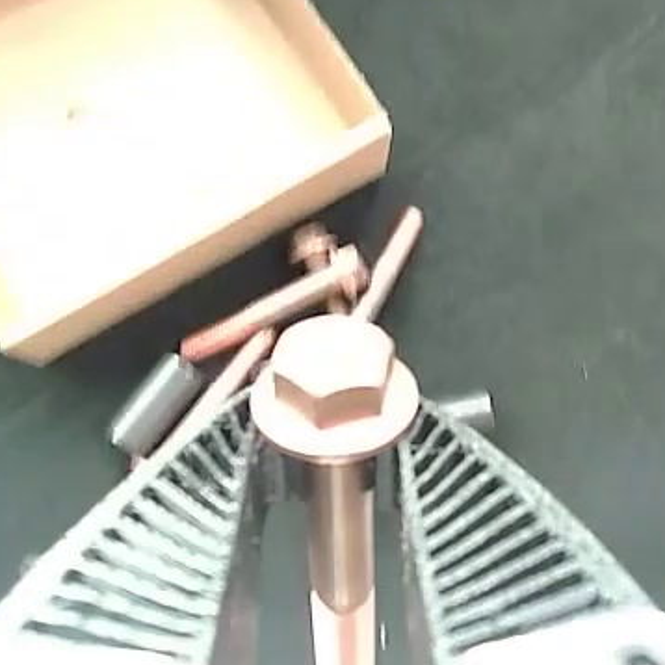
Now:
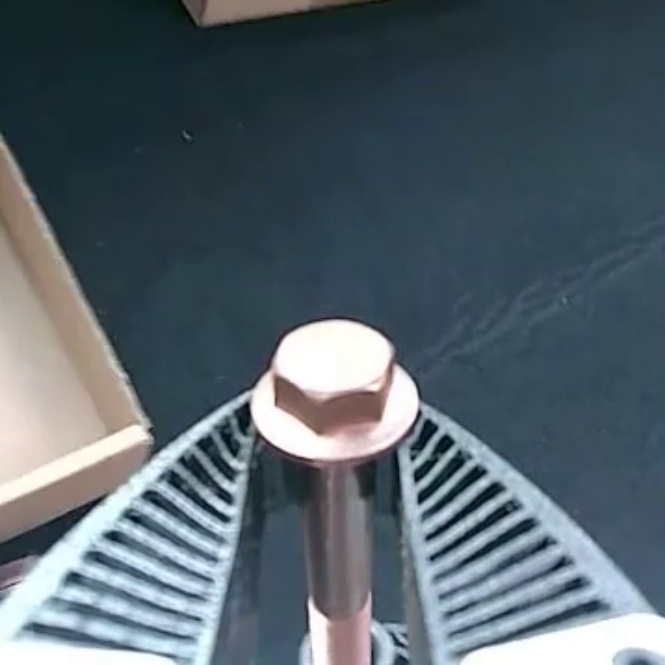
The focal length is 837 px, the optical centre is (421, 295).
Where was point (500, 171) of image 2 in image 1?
out of view
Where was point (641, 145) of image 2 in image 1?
out of view
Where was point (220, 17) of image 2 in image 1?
out of view
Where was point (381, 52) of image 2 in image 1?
out of view
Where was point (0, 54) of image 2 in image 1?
out of view
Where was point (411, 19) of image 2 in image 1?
out of view
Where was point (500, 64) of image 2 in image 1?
out of view
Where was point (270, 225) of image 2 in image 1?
out of view
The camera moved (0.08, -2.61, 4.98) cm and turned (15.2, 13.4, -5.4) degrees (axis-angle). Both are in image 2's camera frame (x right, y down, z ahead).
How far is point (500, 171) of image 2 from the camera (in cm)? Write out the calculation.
In image 1: out of view, so can't triangulate
Estimated depth ~ 41.5 cm
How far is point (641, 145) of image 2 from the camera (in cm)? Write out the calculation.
In image 1: out of view, so can't triangulate
Estimated depth ~ 47.3 cm
